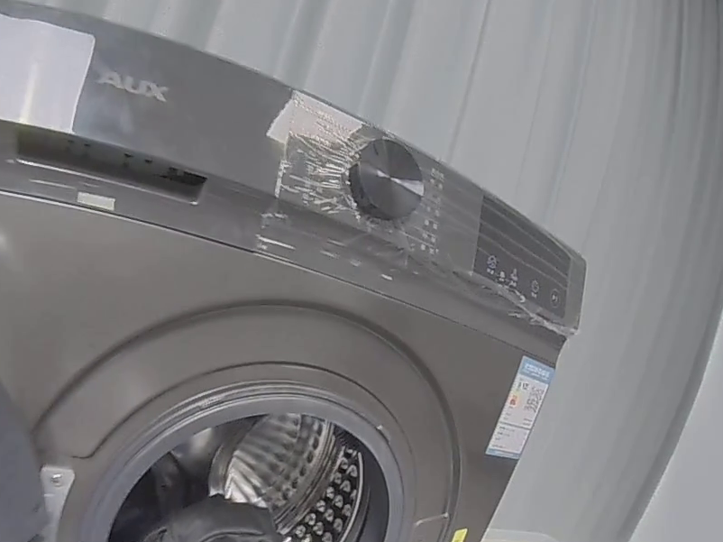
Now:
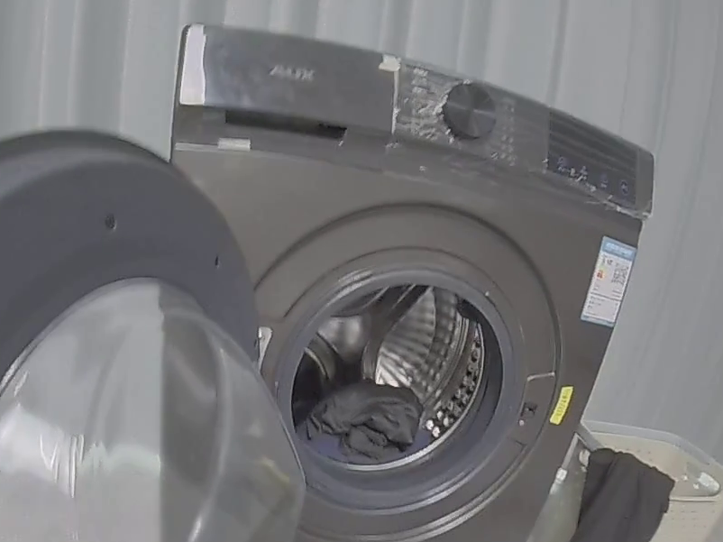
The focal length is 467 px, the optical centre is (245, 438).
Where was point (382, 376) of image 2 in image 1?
[233, 489]
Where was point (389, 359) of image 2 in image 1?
[244, 465]
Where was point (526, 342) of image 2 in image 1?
[419, 481]
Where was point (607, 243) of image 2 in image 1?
[525, 364]
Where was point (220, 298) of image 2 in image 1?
out of view
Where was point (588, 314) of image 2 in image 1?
[494, 447]
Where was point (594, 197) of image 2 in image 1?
[522, 309]
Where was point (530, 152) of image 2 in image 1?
[456, 245]
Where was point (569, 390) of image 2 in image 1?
[462, 532]
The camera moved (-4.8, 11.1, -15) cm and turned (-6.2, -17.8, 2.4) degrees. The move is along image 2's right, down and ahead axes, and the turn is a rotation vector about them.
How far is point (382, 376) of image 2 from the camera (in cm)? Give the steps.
Same point in image 1: (233, 489)
Lens distortion: small
With the camera's turn undone = (233, 489) rotated by (6.2, 17.8, -2.4) degrees = (383, 436)
Disparity in y = 436 - 376 = 60 px
Pixels from centre = 436 - 438 = -2 px
Depth = (focal length · move down - pixels from centre · move ahead) / disparity = (467 · 11.1 - (-2) · (-15)) / 60 = (5183.7 - 30) / 60 = 5153.7 / 60 = 85.9 cm
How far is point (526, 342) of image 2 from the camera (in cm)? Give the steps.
Same point in image 1: (419, 481)
Lens distortion: too large to triangulate
Estimated depth ≈ 54.3 cm
